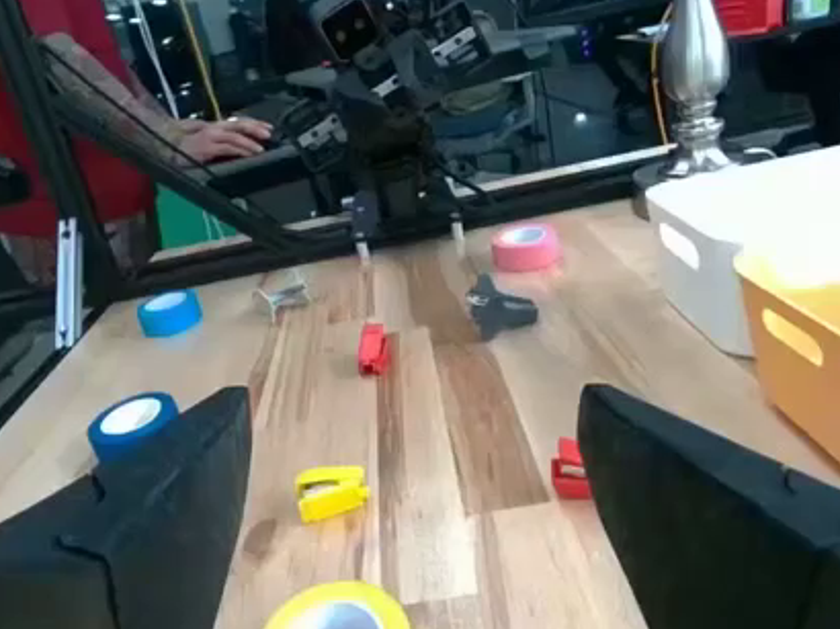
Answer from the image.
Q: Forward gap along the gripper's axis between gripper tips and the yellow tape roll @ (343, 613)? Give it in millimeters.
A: 114 millimeters
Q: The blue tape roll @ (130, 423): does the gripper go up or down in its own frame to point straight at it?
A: Down
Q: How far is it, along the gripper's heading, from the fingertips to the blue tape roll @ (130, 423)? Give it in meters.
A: 0.30 meters
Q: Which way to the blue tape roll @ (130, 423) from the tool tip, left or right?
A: Left
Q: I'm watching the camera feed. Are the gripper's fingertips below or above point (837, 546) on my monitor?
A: Above
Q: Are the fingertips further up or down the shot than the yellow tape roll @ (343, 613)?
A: Up
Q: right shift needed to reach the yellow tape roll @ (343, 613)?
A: No
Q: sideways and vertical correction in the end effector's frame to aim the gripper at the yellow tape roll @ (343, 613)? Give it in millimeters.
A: Left: 19 millimeters and down: 164 millimeters
